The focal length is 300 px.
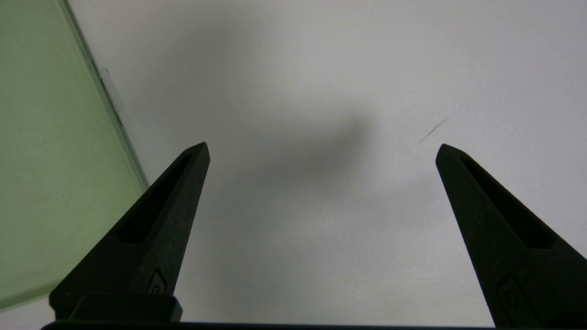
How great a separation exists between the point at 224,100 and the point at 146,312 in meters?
0.168

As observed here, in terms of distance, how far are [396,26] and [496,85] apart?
0.073 metres

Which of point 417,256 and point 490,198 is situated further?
point 417,256

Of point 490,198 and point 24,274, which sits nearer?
point 490,198

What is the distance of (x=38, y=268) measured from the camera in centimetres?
23.8

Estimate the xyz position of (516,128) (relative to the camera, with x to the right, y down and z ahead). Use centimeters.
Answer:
(14.1, -2.5, 18.9)

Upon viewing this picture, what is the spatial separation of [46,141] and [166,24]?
0.418ft

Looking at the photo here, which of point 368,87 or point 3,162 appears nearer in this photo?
point 368,87

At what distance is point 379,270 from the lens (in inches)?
8.35

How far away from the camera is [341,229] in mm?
210

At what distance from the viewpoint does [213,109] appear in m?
0.207

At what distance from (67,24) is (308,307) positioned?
26.5cm

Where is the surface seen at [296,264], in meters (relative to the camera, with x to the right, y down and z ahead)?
(0.000, 0.072, 0.218)

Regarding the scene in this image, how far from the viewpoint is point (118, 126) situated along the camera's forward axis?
0.702ft

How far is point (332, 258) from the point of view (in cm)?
21.4

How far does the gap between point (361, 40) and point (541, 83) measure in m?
0.115

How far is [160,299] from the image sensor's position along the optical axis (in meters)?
0.057

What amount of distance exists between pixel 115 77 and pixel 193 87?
59 mm

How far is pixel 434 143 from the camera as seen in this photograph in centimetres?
19.6

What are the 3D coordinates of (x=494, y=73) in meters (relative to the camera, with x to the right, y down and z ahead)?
(0.125, -0.059, 0.186)

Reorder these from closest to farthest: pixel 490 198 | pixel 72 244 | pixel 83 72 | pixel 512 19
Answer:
1. pixel 490 198
2. pixel 512 19
3. pixel 83 72
4. pixel 72 244

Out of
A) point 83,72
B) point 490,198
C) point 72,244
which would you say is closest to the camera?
point 490,198

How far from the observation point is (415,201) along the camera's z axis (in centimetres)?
20.2
